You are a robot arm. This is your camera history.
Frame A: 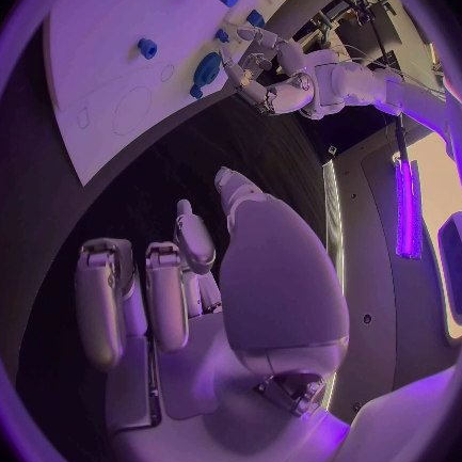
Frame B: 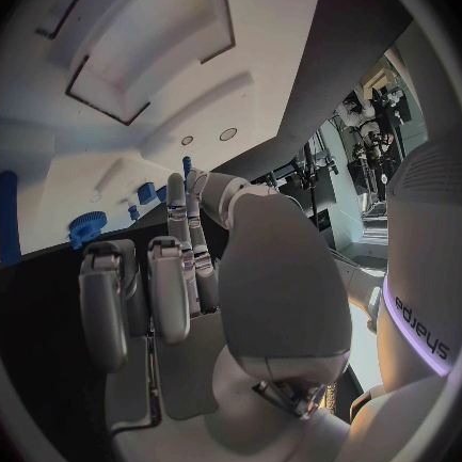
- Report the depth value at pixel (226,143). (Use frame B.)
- roughly 175 mm
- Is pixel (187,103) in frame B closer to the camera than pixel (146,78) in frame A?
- yes
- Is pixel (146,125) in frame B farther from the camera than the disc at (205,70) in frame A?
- no
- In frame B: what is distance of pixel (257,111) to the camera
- roughly 138 mm
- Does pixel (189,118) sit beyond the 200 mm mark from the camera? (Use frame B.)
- no
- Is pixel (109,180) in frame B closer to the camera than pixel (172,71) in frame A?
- yes
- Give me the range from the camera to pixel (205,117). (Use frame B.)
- roughly 107 mm
